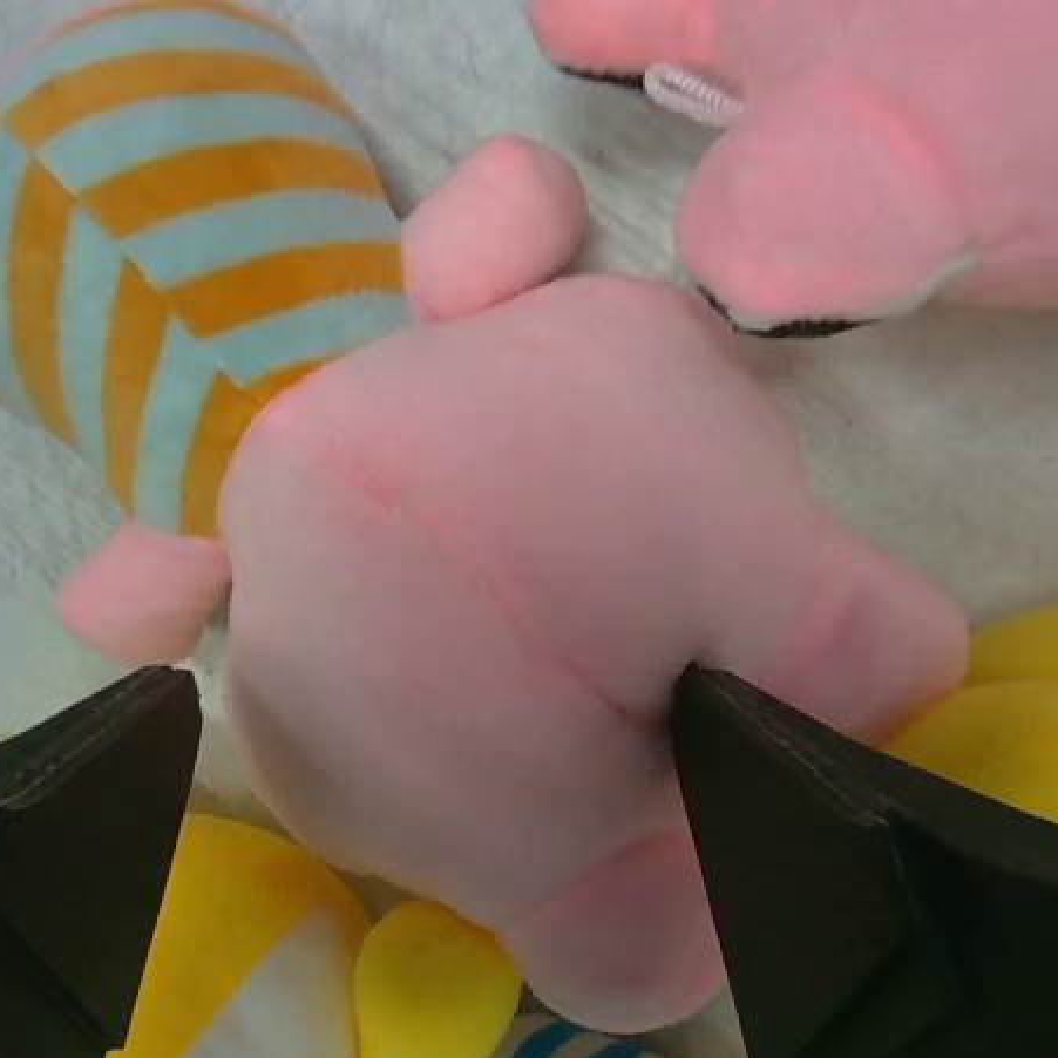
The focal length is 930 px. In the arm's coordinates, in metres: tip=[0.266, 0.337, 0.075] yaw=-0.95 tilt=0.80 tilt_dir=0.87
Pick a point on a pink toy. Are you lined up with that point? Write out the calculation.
Pink toy: at (529, 503)
Going straight down, the gripper lands at: (415, 676)
Gap right in the picture ≈ 0.019 m
Gap up in the picture ≈ 0.028 m
Picture right, in the arm's axes = (cos(yaw), sin(yaw)) = (cos(-0.95), sin(-0.95)) = (0.582, -0.813)
Picture up, in the arm's axes = (-sin(yaw), cos(yaw)) = (0.813, 0.582)
Move = gap right · picture right + gap up · picture up = 0.019 · (0.582, -0.813) + 0.028 · (0.813, 0.582) = (0.034, 0.001) m
Target = tip + move = (0.266, 0.337) + (0.034, 0.001) = (0.300, 0.338) m
Length of the move = √(0.034² + 0.001²) = 0.034 m
Lined up (within 0.02 m)? 0.034 ≥ 0.02, so no
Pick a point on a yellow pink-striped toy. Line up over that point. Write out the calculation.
Yellow pink-striped toy: at (160, 224)
Going straight down, the gripper lands at: (415, 676)
Gap right in the picture ≈ -0.037 m
Gap up in the picture ≈ 0.069 m
Picture right, in the arm's axes = (cos(yaw), sin(yaw)) = (cos(-0.95), sin(-0.95)) = (0.582, -0.813)
Picture up, in the arm's axes = (-sin(yaw), cos(yaw)) = (0.813, 0.582)
Move = gap right · picture right + gap up · picture up = -0.037 · (0.582, -0.813) + 0.069 · (0.813, 0.582) = (0.035, 0.070) m
Target = tip + move = (0.266, 0.337) + (0.035, 0.070) = (0.301, 0.407) m
Length of the move = √(0.035² + 0.070²) = 0.078 m
Lined up before moving (within 0.02 m)? 0.078 ≥ 0.02, so no
